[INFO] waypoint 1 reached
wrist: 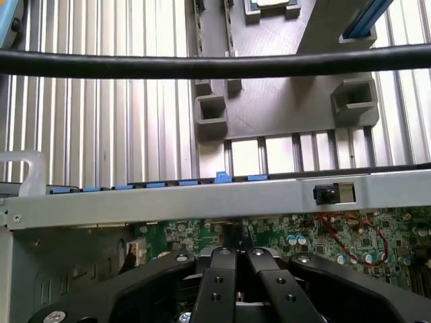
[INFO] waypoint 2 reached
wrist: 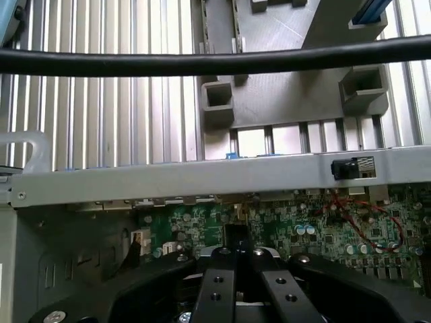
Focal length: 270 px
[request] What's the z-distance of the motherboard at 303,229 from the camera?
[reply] The motherboard at 303,229 sits about 256mm away.
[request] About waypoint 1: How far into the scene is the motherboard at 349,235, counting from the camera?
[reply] It's roughly 265mm from the lens.
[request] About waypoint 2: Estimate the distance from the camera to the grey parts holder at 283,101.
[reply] 300mm from the camera.
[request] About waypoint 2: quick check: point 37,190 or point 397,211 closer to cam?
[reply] point 37,190
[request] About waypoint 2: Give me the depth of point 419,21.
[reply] Somewhere near 305mm.
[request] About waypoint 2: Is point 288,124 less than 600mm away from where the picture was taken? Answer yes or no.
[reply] Yes.
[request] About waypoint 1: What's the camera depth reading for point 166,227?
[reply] Somewhere near 286mm.
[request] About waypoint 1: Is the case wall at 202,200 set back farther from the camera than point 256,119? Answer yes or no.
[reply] No.
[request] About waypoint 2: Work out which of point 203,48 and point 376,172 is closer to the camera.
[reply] Point 376,172 is nearer the lens.
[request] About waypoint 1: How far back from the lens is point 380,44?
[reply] 312mm or so.
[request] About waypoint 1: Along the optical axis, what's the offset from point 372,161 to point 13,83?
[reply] Point 13,83 sits 60mm further back.
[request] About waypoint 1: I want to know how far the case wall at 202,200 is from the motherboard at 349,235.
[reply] They're about 201mm apart.
